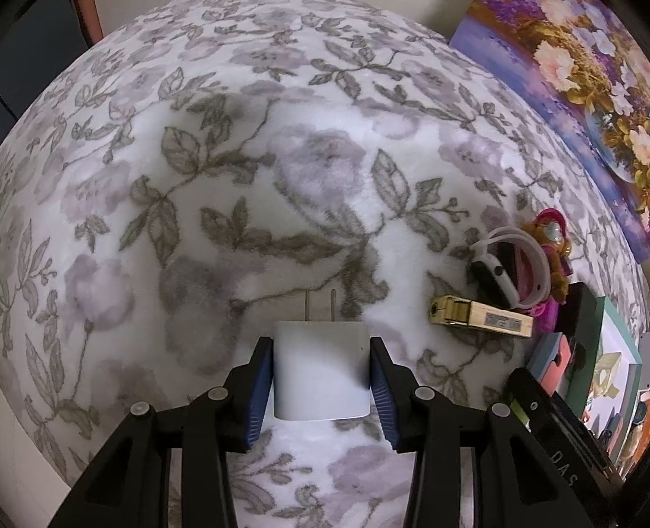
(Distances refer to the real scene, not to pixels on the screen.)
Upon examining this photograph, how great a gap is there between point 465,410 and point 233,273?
124mm

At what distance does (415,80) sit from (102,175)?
0.29 meters

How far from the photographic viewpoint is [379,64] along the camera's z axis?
21.0cm

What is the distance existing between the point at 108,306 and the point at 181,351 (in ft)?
0.19

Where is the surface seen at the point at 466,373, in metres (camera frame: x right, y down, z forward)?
(0.091, 0.069, 0.141)

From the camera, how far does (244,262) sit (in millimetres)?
138

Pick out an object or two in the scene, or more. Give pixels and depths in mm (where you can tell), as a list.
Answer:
- white plug charger (321,370): 102 mm
- watch (504,269)
- floral blanket (232,174): 150 mm

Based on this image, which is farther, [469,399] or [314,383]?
[469,399]

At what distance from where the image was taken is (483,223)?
0.567 feet

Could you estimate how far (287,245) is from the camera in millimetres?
144

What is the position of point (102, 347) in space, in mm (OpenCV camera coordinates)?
(-132, 48, 110)

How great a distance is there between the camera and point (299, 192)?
0.505 feet

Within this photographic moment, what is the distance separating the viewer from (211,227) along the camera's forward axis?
14.0cm

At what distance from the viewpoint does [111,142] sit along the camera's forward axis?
0.14 m

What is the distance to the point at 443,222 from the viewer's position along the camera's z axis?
166 mm

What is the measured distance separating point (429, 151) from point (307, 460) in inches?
8.77

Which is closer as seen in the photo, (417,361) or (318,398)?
(318,398)
